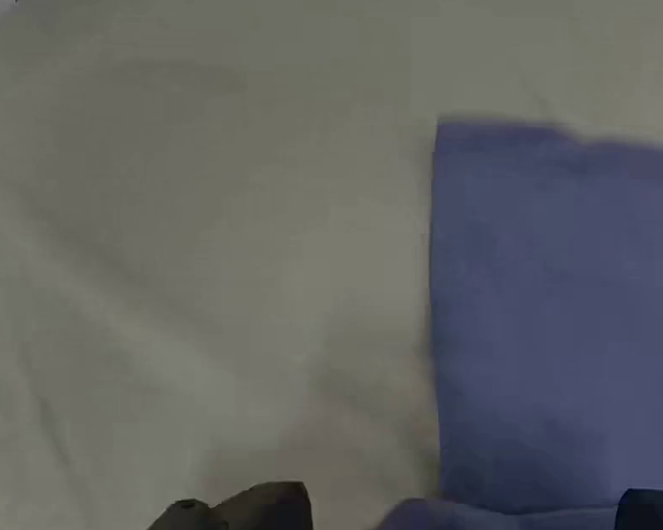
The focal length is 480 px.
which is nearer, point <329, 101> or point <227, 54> point <329, 101>
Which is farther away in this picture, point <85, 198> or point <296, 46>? point <296, 46>
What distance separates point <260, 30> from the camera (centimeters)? 39.5
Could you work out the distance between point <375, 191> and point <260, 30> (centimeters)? 25.1
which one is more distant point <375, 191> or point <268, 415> point <375, 191>
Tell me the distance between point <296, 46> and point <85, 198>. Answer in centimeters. 19.8
